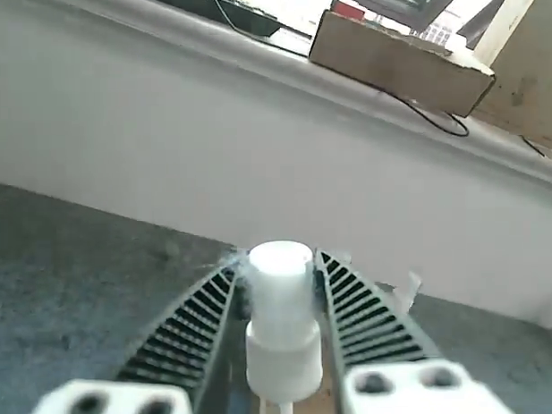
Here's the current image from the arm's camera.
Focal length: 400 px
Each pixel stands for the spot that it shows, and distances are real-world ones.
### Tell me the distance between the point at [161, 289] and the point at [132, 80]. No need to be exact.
approximately 0.22 m

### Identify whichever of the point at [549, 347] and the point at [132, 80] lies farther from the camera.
the point at [549, 347]

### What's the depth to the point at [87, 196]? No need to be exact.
approximately 0.50 m

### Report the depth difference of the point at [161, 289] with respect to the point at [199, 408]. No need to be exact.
approximately 0.36 m

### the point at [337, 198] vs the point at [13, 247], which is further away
the point at [337, 198]

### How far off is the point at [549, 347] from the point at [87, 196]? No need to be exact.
approximately 0.69 m

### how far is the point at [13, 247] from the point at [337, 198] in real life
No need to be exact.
approximately 0.37 m

